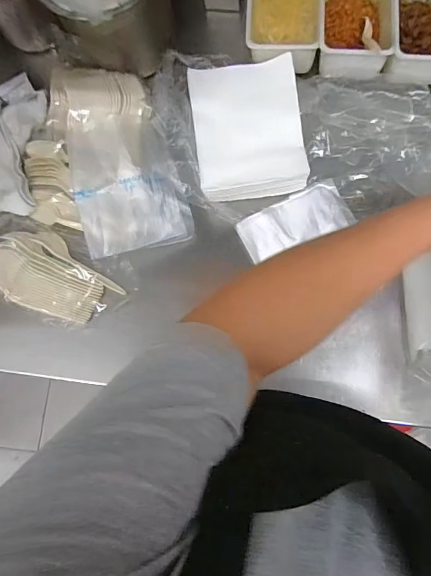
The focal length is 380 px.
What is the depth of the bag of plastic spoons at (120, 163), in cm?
46.7
